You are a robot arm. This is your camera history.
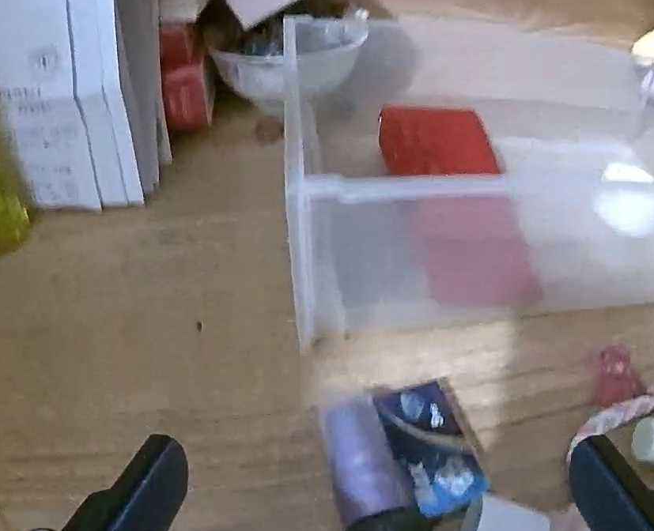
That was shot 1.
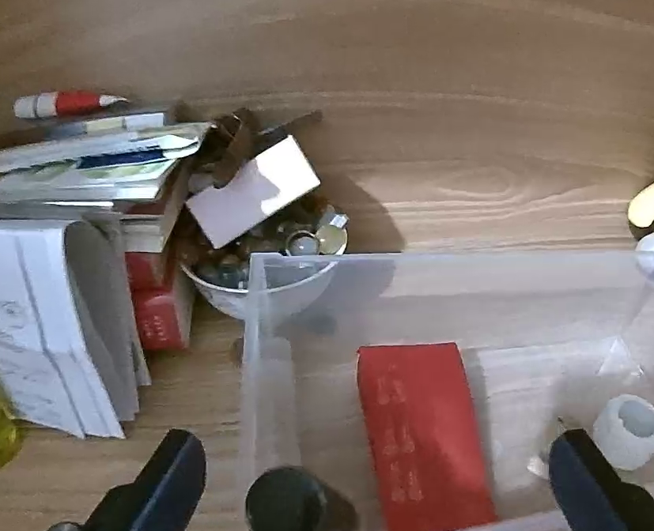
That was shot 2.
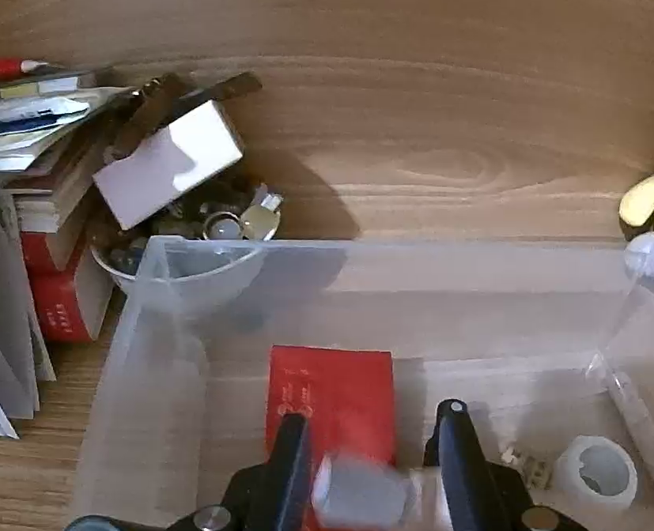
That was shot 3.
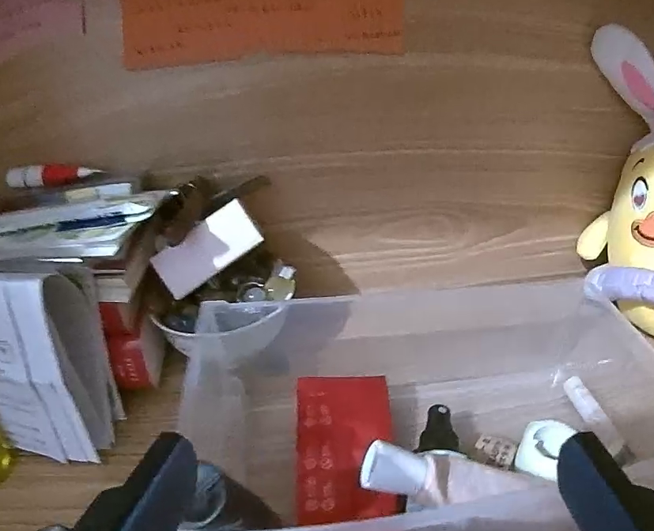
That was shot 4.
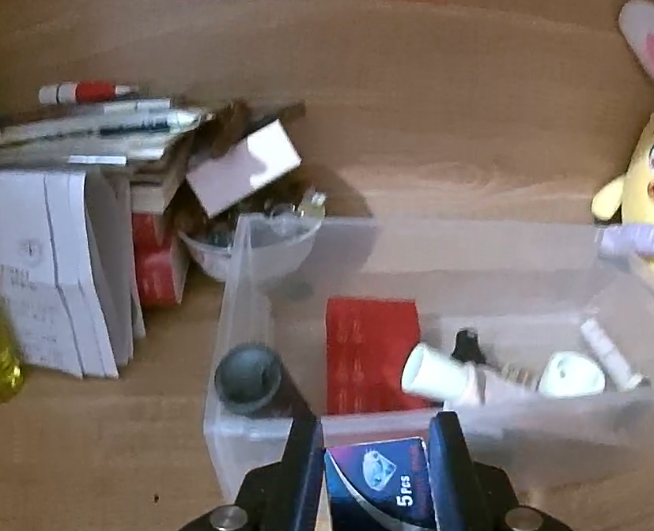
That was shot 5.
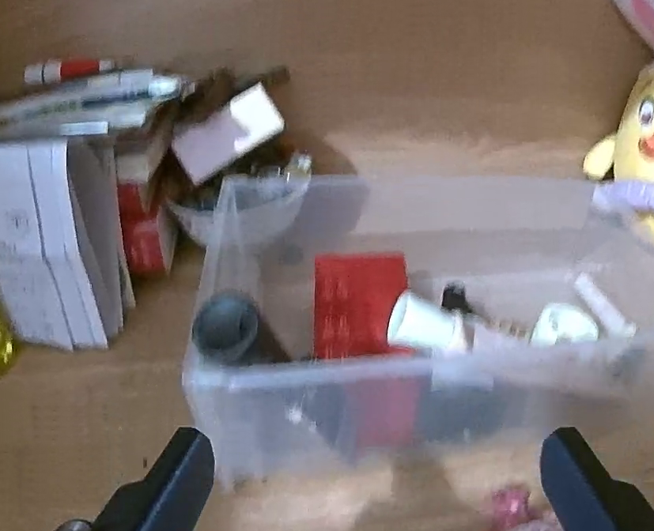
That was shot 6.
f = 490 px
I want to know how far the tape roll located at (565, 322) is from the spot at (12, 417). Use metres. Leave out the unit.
0.331
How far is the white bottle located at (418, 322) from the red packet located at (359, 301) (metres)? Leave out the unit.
0.079
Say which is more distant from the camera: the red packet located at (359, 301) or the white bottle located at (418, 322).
red packet
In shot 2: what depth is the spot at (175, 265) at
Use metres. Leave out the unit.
0.279
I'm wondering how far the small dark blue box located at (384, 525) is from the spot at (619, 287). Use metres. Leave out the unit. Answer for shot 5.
0.268
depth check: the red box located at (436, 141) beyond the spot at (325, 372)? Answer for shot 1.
yep
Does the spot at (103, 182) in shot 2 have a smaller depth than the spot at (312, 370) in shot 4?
yep
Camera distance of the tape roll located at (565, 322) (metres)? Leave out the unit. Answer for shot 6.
0.255
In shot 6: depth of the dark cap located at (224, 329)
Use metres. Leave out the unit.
0.162
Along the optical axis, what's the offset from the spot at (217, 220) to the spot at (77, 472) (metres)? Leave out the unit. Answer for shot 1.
-0.094
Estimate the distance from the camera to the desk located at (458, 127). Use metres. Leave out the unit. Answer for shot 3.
0.310
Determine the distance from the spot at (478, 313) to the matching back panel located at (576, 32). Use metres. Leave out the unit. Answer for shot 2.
0.230
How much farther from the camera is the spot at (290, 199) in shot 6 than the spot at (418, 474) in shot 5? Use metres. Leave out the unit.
0.186
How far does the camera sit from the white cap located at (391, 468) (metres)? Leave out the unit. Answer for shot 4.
0.188
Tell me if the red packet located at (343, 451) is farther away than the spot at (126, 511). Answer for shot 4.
yep
